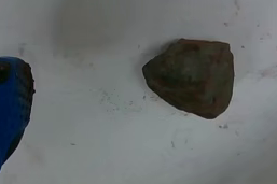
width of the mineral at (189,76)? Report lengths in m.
About 0.026 metres across.
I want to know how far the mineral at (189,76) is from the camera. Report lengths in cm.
Roughly 11.2 centimetres from the viewpoint.
